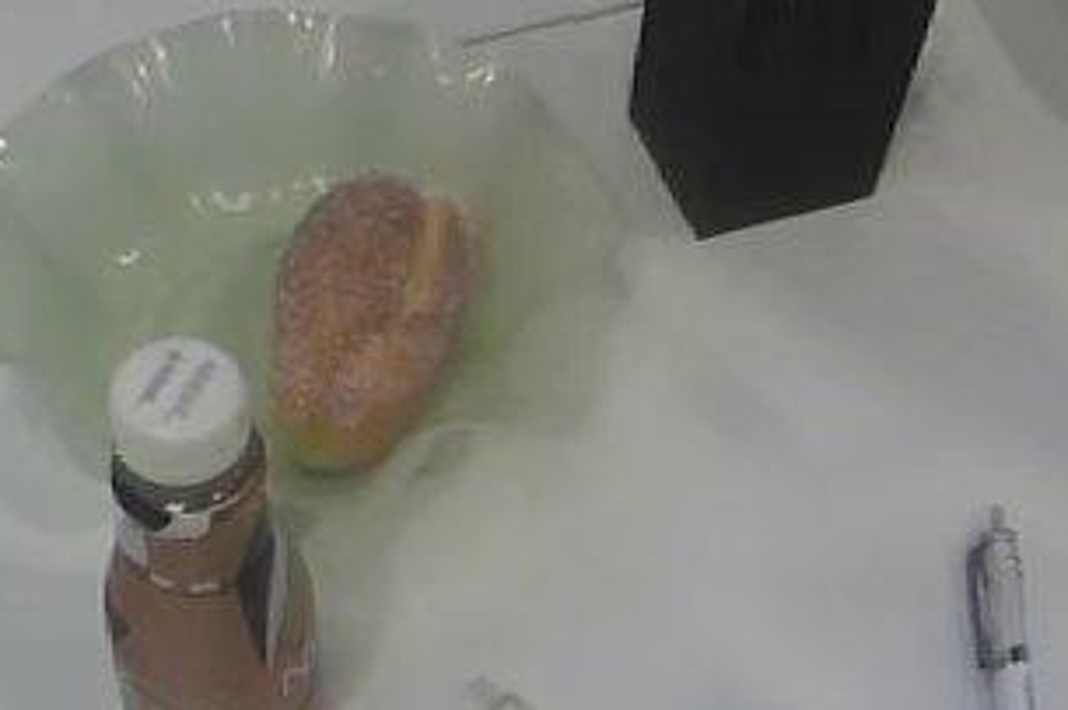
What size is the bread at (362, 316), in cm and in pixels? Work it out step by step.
Physical size ≈ 9.8 cm
Edges: (313, 465), (407, 183)
Apparent size = sqrt((407 - 313)^2 + (465 - 183)^2) = 297 px
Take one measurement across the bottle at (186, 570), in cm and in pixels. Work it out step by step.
Physical size ≈ 5.1 cm
Edges: (107, 576), (302, 562)
Apparent size = sqrt((302 - 107)^2 + (576 - 562)^2) = 196 px
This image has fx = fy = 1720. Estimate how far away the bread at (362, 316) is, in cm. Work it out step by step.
Depth = focal length * physical size / apparent size = 1720 * 9.8 / 297 = 56.8 cm
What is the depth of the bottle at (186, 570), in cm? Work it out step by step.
Depth = focal length * physical size / apparent size = 1720 * 5.1 / 196 = 44.8 cm
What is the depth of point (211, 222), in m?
0.633
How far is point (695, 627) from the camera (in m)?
0.543
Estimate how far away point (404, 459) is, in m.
0.529
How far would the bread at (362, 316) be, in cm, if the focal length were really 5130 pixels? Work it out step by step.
Depth = focal length * physical size / apparent size = 5130 * 9.8 / 297 = 169.3 cm
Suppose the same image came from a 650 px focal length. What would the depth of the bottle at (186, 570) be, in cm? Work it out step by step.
Depth = focal length * physical size / apparent size = 650 * 5.1 / 196 = 16.9 cm
